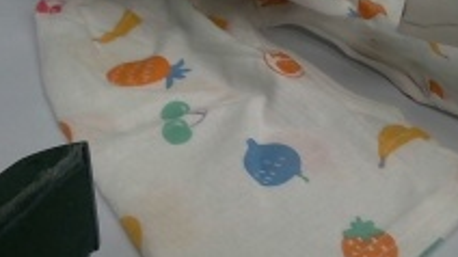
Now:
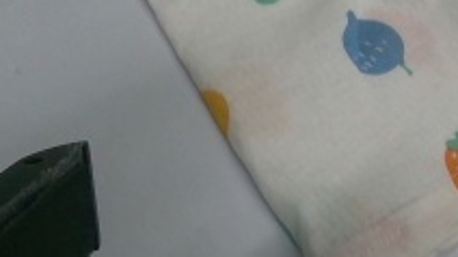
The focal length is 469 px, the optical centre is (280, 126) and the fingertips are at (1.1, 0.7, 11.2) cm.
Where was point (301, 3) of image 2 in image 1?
[209, 138]
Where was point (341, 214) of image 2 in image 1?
out of view
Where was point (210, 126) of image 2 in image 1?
[127, 245]
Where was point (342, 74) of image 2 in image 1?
[245, 189]
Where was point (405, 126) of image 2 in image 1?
[303, 223]
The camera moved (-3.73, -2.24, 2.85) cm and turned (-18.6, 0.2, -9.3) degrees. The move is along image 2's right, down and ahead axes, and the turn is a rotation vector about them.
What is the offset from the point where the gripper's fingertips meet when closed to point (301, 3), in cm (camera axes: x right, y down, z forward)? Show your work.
Same point in image 1: (209, 138)
Lens distortion: small
With the camera's turn undone = (209, 138) rotated by (18.6, -0.2, 9.3) degrees = (216, -31)
Parallax in x = 216 - 301 = -85 px
Pixels from centre = 216 - 280 = -64 px
Depth = (focal length * move right - pixels from centre * move ahead) / parallax = (469 * (-3.73) - (-64) * 2.85) / (-85) = (-1749.37 - (-182.4)) / (-85) = -1566.97 / (-85) = 18.4 cm
Right of the camera = (x - centre x) * depth / focal length = (301 - 280) * 18.4 / 469 = 0.8 cm
Down from the camera = (y - centre y) * depth / focal length = (3 - 126) * 18.4 / 469 = -4.8 cm
From the fingertips = (right, down, depth) - fingertips = (0.8, -4.8, 18.4) - (1.1, 0.7, 11.2) = (-0.3, -5.5, 7.2) cm
Between the fingers? no
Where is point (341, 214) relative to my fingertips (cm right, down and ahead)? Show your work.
Same point in image 1: out of view, so can't triangulate
Estimated depth ≈ 14.1 cm
Right of the camera = (x - centre x) * depth / focal length = (341 - 280) * 14.1 / 469 = 1.8 cm
Down from the camera = (y - centre y) * depth / focal length = (214 - 126) * 14.1 / 469 = 2.6 cm
From the fingertips = (right, down, depth) - fingertips = (1.8, 2.6, 14.1) - (1.1, 0.7, 11.2) = (0.7, 1.9, 2.9) cm
Between the fingers? no
